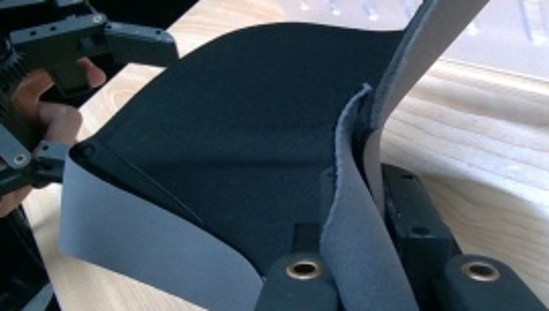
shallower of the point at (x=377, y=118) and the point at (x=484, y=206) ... point at (x=377, y=118)
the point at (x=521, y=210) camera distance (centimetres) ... 18.5
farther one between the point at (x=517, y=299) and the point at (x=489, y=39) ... point at (x=489, y=39)
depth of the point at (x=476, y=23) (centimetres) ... 22.9
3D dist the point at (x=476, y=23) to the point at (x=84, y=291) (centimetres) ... 29.7
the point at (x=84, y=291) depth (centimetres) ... 30.9
